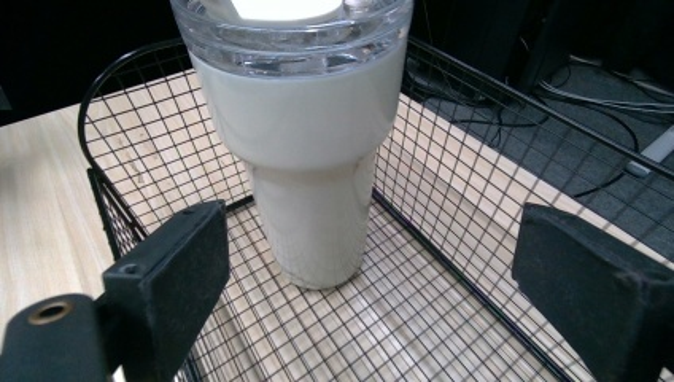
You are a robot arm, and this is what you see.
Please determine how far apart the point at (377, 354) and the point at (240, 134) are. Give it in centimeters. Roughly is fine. Approx. 18 cm.
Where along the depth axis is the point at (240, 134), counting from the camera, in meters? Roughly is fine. Approx. 0.15 m.
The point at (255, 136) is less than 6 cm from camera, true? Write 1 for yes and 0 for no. 0
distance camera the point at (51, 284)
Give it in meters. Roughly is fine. Approx. 0.28 m.
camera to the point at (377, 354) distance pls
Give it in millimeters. Approx. 241 mm.
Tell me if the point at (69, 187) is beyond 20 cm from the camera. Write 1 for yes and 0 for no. 1
